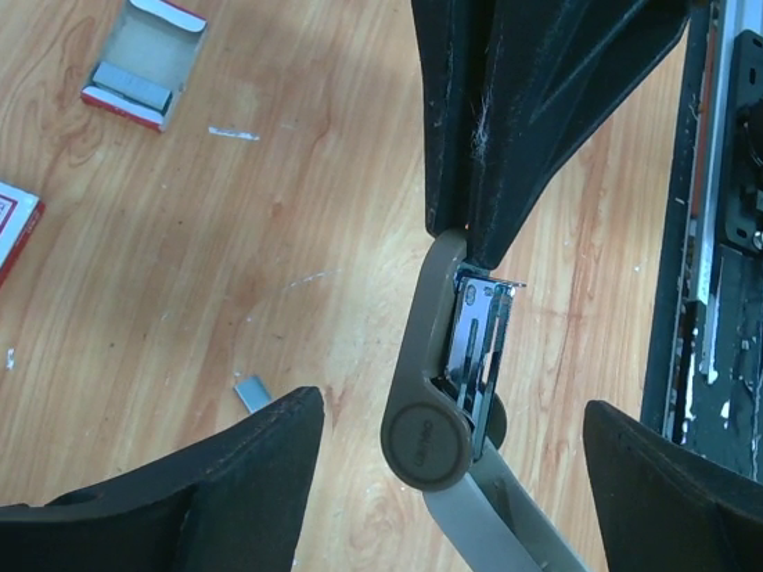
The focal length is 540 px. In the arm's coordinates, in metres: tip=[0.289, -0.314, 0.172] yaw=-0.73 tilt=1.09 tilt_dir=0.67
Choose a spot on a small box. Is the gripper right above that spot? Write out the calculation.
Small box: at (136, 79)
Going straight down, the gripper lands at: (448, 404)
Gap right in the picture ~ -0.127 m
Gap up in the picture ~ 0.168 m
Picture right, in the arm's axes = (cos(yaw), sin(yaw)) = (cos(-0.73), sin(-0.73)) = (0.745, -0.667)
Picture up, in the arm's axes = (-sin(yaw), cos(yaw)) = (0.667, 0.745)
Move = gap right * picture right + gap up * picture up = -0.127 * (0.745, -0.667) + 0.168 * (0.667, 0.745) = (0.017, 0.210) m
Goal = tip + move = (0.289, -0.314) + (0.017, 0.210) = (0.306, -0.104) m
Length of the move = sqrt(0.017**2 + 0.210**2) = 0.211 m
Lined up (within 0.02 m)? 0.211 >= 0.02, so no
